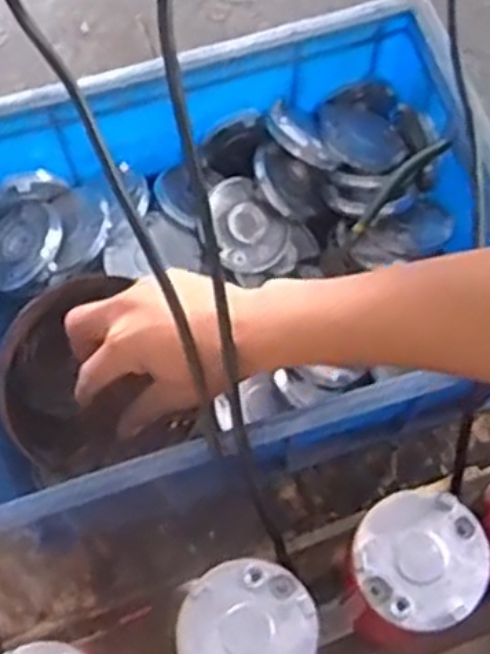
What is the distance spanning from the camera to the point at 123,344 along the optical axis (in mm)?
566

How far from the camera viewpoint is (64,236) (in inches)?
28.18

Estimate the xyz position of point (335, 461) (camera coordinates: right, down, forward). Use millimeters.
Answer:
(70, 104, 714)

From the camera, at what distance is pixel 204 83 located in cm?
68.9

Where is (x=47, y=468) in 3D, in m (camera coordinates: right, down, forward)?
(-0.143, 0.103, 0.679)

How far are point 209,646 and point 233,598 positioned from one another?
0.090 feet

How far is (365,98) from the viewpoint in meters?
0.756

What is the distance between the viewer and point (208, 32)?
34.34 inches

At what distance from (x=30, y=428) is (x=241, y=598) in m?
0.239

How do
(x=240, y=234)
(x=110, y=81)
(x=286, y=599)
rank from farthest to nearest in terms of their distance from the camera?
(x=240, y=234) → (x=110, y=81) → (x=286, y=599)

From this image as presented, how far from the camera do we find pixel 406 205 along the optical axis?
2.345 feet

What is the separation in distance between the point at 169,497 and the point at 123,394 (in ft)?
0.291

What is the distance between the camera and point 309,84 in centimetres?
73.7

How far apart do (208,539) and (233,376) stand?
0.603ft

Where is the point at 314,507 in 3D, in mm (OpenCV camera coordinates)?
(54, 138, 708)

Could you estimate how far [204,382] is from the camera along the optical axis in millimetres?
560

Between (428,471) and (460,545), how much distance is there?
0.640 feet

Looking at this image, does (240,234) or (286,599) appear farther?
(240,234)

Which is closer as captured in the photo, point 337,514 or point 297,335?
point 297,335

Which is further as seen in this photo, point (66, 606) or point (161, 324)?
point (66, 606)

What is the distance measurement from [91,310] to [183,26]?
41.2cm

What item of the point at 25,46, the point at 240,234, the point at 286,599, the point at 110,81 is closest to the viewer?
the point at 286,599

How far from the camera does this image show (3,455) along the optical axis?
625mm
